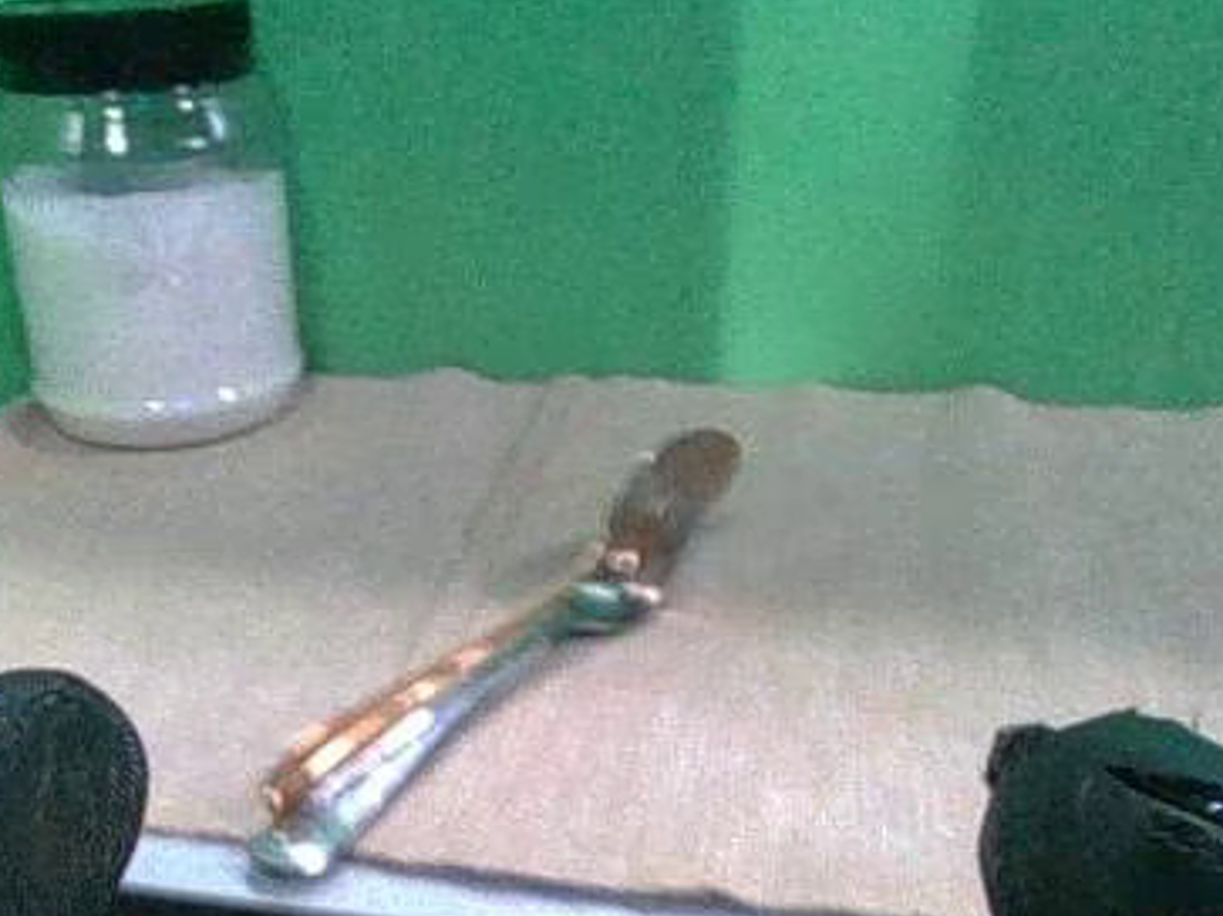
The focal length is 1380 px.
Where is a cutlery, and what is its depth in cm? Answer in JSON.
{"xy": [486, 658], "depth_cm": 36.5}
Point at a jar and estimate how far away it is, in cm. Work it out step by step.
Pixel: (153, 217)
Endpoints: (8, 232), (283, 204)
Apparent size = sqrt((283 - 8)^2 + (232 - 204)^2) = 276 px
Real size ≈ 10.3 cm
Depth = focal length * real size / apparent size = 1380 * 10.3 / 276 = 51.5 cm
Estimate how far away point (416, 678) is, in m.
0.36
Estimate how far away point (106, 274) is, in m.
0.50
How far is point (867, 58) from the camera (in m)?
0.49
